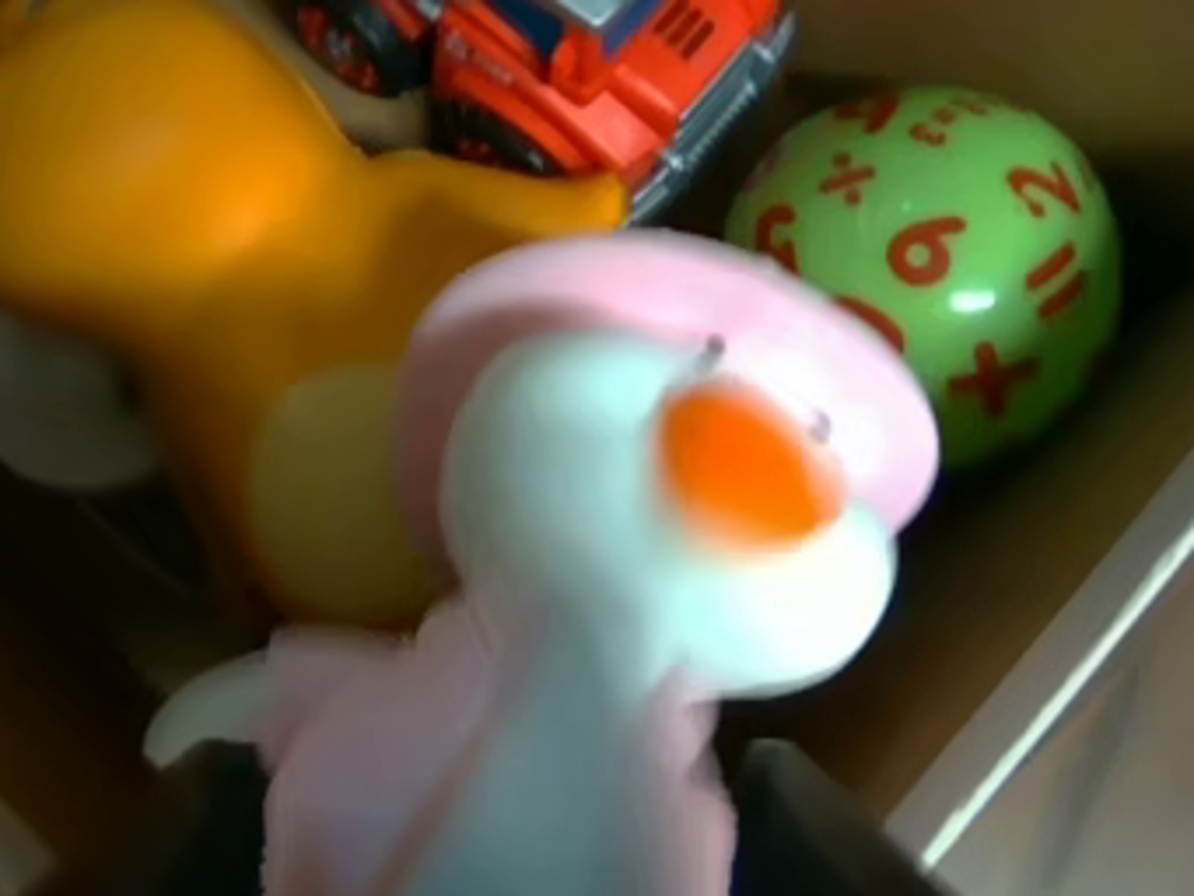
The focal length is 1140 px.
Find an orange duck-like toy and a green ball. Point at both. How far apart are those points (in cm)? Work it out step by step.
Orange duck-like toy: pixel (173, 222), depth ≈ 16.9 cm
Green ball: pixel (922, 201), depth ≈ 17.5 cm
Difference in the image plane ≈ 11.4 cm
Depth difference = 17.5 − 16.9 = 0.6 cm
Distance = √(difference in the image plane² + depth difference²) = √(11.4² + 0.6²) = 11.4 cm
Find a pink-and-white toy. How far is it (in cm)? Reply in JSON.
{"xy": [670, 456], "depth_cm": 12.3}
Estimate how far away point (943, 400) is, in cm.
18.1
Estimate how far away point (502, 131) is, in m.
0.204
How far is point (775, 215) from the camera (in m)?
0.190
